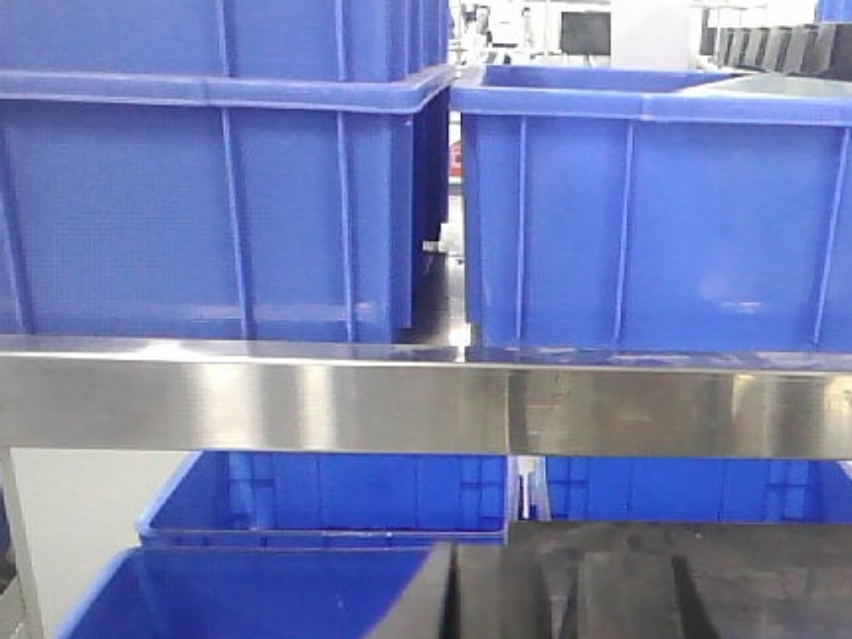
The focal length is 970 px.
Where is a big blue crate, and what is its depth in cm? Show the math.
Pixel: (647, 216)
Edge pixels: (723, 348), (731, 97)
Apparent size = √((731 − 723)² + (348 − 97)²) = 251 px
Physical size ≈ 15.6 cm
Depth = focal length × physical size / apparent size = 970 × 15.6 / 251 = 60.3 cm
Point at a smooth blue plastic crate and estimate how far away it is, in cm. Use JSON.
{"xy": [449, 483], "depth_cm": 158.7}
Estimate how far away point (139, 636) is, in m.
1.403
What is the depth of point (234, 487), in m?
1.551
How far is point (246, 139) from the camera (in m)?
0.559
